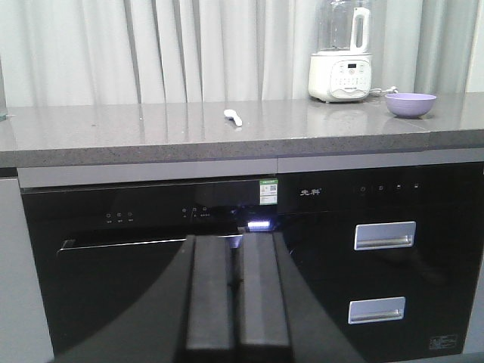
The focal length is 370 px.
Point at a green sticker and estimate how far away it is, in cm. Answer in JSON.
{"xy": [268, 190], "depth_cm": 91.9}
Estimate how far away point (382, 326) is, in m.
1.093
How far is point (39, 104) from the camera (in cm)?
144.5
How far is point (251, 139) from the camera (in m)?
0.877
